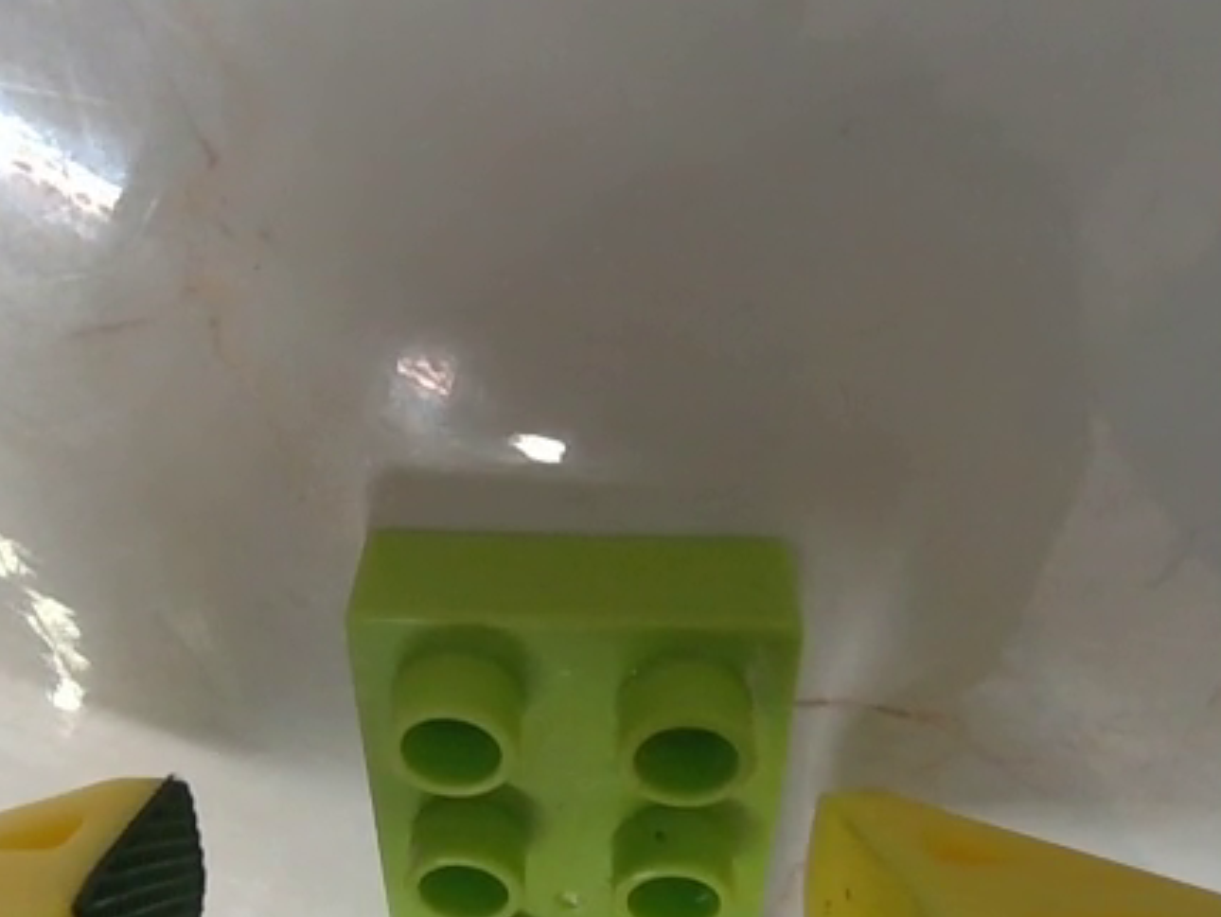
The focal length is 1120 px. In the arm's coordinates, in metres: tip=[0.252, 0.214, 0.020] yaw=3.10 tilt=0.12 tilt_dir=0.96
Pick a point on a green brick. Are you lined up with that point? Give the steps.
Green brick: at (577, 702)
Spot straight below the gripper: (501, 833)
Offset right in the image ≈ 0.005 m
Offset up in the image ≈ 0.019 m
Image right, in the arm's axes = (cos(yaw), sin(yaw)) = (cos(3.10), sin(3.10)) = (-0.999, 0.042)
Image up, in the arm's axes = (-sin(yaw), cos(yaw)) = (-0.042, -0.999)
Move = offset right × image right + offset up × image up = 0.005 × (-0.999, 0.042) + 0.019 × (-0.042, -0.999) = (-0.006, -0.019) m
New position = tip + move = (0.252, 0.214) + (-0.006, -0.019) = (0.246, 0.195) m
Length of the move = √((-0.006)² + (-0.019)²) = 0.01992 m
Lined up (within 0.02 m)? 0.01992 < 0.02, so yes
